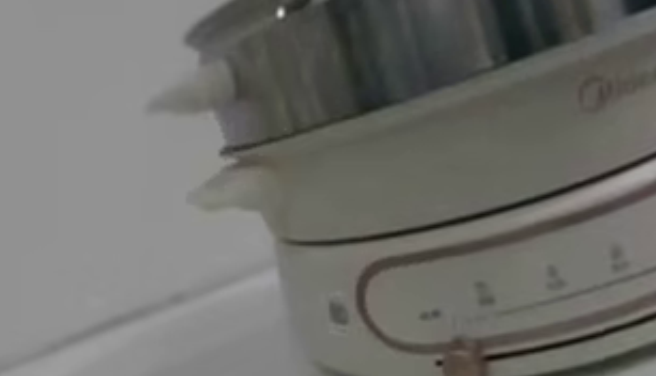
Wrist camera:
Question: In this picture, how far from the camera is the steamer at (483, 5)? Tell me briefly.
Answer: 30.5 cm from the camera.

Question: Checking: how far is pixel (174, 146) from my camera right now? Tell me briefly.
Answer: Estimated at 73.0 cm.

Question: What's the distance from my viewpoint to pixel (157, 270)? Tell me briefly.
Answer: 73.6 cm from the camera.

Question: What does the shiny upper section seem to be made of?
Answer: Stainless steel or a similar metal.

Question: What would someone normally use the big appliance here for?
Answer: It is normally used for cooking or heating food.

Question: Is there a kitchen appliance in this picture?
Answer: Yes, a cream-coloured electric cooking appliance fills much of the view.

